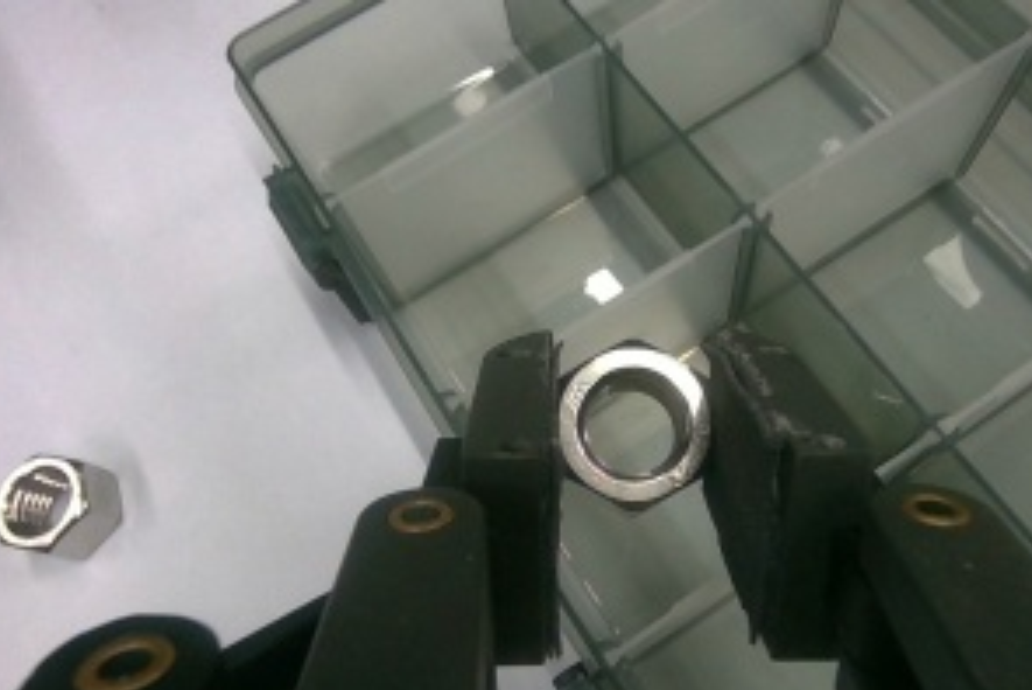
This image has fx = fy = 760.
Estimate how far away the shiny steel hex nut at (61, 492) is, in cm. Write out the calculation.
Real span ~ 1.9 cm
Edges: (51, 551), (67, 461)
Apparent span = sqrt((67 - 51)**2 + (551 - 461)**2) = 91 px
Distance = focal length * real span / apparent span = 760 * 1.9 / 91 = 15.9 cm
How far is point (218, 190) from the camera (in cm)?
19.8
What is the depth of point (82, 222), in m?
0.199
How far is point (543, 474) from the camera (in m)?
0.078
